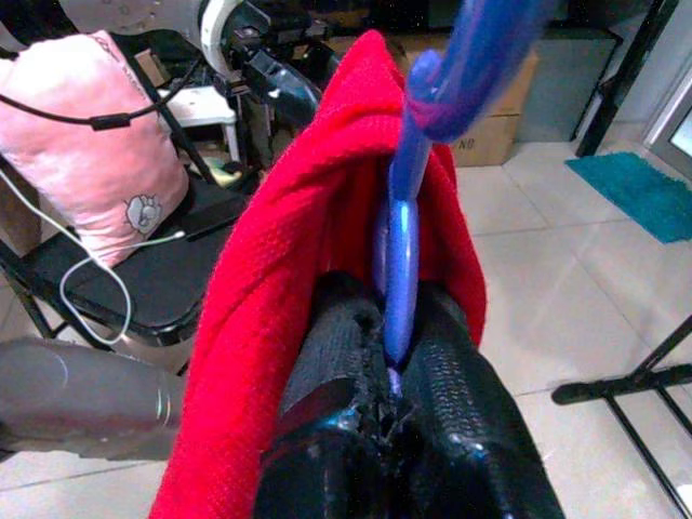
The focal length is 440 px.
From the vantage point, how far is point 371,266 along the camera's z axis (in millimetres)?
100

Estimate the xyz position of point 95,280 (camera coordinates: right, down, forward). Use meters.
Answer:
(-0.422, 0.040, 0.736)

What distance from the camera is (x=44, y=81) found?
616 millimetres

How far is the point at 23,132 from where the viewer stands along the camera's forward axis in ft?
2.018

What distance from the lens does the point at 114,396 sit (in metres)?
0.355

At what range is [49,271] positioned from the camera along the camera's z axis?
0.745m

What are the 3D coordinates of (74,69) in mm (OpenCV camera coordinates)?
(-403, -280, 645)

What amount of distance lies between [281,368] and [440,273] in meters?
0.040

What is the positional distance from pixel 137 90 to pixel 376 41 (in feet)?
2.484

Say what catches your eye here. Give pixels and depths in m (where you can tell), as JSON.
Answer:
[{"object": "black chair", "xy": [162, 279]}, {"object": "pink cushion", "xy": [103, 141], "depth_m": 0.676}]

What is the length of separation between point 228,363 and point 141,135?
0.757m

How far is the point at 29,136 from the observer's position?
622 mm

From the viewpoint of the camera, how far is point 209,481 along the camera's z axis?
0.237 feet

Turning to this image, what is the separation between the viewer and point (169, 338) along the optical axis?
2.293 feet

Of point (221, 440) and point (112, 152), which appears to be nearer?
point (221, 440)

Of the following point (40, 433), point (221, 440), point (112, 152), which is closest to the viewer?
point (221, 440)

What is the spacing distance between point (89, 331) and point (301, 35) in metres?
0.667

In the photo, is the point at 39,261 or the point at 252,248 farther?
the point at 39,261
